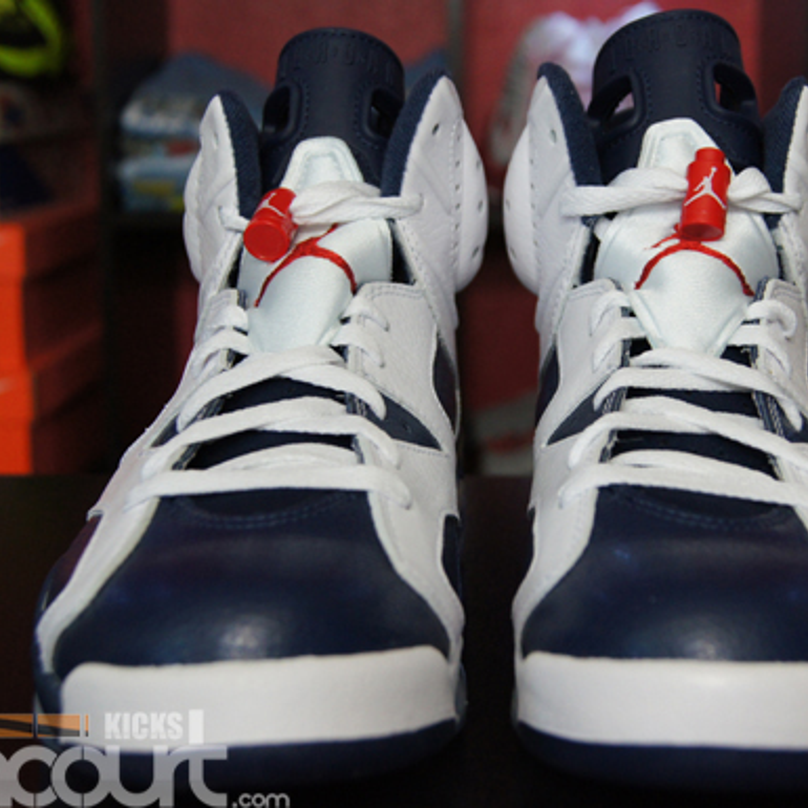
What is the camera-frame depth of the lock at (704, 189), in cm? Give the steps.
Edges: (713, 147), (699, 241)
Real span across the line of sight ≈ 2.7 cm
Span in pixels = sqrt((713 - 699)^2 + (241 - 147)^2) = 95 px
Focal length ≈ 1760 px
Distance = focal length * real span / span in pixels = 1760 * 2.7 / 95 = 50.0 cm
